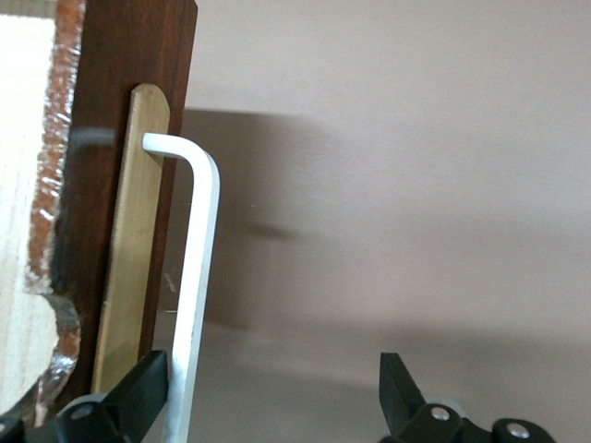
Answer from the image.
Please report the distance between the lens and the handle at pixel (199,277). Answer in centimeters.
14.2
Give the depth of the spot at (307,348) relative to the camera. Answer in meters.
0.281
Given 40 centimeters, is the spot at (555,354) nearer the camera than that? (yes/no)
yes
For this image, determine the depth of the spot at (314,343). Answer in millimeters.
280
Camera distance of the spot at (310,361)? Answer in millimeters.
281
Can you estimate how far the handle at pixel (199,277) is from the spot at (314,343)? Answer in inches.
6.5
